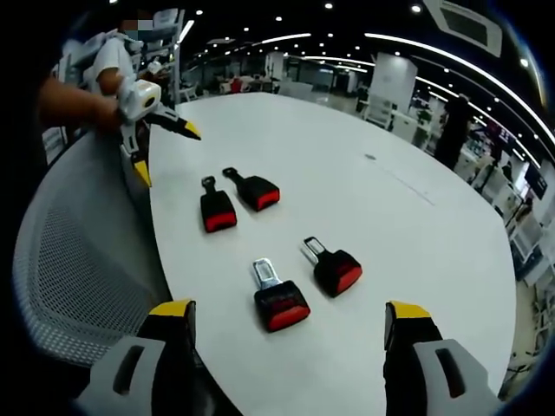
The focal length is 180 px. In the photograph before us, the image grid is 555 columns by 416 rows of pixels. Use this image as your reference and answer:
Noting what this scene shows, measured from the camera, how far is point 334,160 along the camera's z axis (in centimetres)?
49.6

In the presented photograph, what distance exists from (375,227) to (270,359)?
0.282m

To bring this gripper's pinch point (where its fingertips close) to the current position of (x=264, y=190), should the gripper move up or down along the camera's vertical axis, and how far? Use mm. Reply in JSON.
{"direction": "up", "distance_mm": 105}

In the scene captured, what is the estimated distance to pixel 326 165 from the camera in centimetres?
46.5

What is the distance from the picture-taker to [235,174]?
0.376 metres

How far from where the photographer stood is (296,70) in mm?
4214

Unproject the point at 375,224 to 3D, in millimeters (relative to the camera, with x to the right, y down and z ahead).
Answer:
(176, 17, 321)

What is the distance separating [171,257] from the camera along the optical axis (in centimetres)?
22.9

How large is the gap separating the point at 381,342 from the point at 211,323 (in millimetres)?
211

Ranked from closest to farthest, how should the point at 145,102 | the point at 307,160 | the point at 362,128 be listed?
the point at 145,102, the point at 307,160, the point at 362,128

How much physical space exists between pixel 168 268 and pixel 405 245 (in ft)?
1.306

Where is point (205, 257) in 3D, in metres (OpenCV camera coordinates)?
(-0.109, 0.059, 0.238)

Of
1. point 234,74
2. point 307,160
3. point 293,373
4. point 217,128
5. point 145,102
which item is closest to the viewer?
point 293,373

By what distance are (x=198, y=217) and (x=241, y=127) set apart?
498 millimetres

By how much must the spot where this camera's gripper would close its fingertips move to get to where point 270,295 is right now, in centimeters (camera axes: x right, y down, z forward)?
(-1.8, 2.6, 6.3)

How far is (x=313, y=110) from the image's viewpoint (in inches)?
39.55

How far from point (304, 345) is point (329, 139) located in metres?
0.656

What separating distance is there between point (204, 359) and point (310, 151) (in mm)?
545

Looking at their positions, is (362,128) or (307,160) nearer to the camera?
(307,160)

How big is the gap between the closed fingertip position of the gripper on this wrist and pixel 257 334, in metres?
0.091

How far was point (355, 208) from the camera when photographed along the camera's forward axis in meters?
0.350

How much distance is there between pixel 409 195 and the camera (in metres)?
0.421

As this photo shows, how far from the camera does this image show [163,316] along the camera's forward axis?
7.5 centimetres

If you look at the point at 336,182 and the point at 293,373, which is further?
the point at 336,182

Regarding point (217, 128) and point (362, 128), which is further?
point (362, 128)

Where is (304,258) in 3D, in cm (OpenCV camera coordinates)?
(3.1, 6.1, 25.6)

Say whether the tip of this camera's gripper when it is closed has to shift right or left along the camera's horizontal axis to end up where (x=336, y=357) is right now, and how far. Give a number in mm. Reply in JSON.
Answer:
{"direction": "right", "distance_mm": 57}
